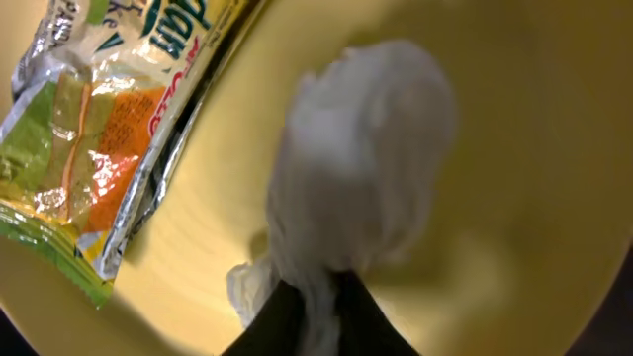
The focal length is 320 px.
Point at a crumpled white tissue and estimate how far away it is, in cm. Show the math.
Location: (361, 169)
Endpoints: (273, 171), (425, 221)
Apparent size = sqrt((425 - 273)^2 + (221 - 171)^2) = 160 px
Actual size: about 4.6 cm
Depth = focal length * actual size / apparent size = 320 * 4.6 / 160 = 9.2 cm
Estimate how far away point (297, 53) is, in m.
0.095
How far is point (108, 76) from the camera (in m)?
0.091
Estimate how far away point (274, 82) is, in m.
0.097
